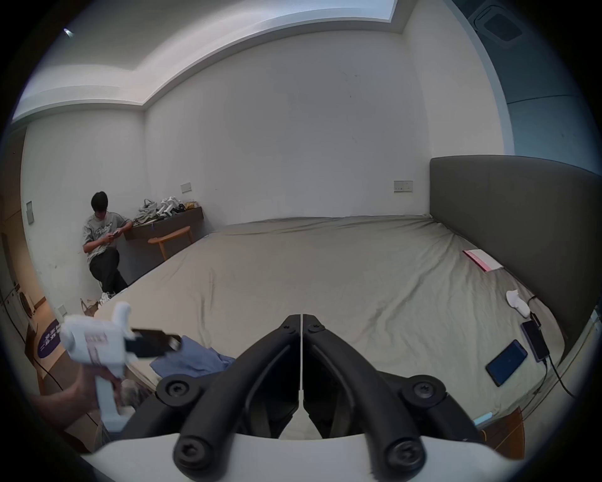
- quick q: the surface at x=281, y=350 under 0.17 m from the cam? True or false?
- true
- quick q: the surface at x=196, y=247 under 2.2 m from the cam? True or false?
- true
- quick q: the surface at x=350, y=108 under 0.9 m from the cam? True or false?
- false
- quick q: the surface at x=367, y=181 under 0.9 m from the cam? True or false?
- false
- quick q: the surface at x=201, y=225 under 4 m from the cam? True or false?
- true
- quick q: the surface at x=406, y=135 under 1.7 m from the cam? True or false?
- true
